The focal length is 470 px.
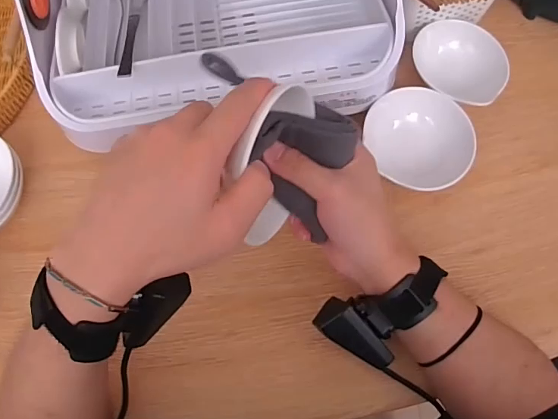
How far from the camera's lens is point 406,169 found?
45.6 cm

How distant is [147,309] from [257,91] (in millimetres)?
160

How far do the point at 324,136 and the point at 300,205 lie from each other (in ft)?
0.180

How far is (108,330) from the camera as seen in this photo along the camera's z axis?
10.23 inches

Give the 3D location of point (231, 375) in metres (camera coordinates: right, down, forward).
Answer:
(-0.039, 0.149, 0.397)

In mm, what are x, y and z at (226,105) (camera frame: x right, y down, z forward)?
(-30, -59, 262)

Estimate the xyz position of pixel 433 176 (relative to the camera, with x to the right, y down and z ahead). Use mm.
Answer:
(155, -28, 451)

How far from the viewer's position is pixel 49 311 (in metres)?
0.242

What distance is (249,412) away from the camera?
386 millimetres

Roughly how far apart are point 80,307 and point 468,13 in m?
0.499

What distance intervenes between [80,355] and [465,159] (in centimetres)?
38.4

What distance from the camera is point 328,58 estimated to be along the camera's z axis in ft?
1.526

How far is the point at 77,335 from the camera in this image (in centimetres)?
24.7

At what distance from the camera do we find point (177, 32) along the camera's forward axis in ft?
1.610

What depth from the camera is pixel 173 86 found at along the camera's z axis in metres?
0.462

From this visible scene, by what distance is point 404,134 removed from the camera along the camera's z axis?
45.2 cm
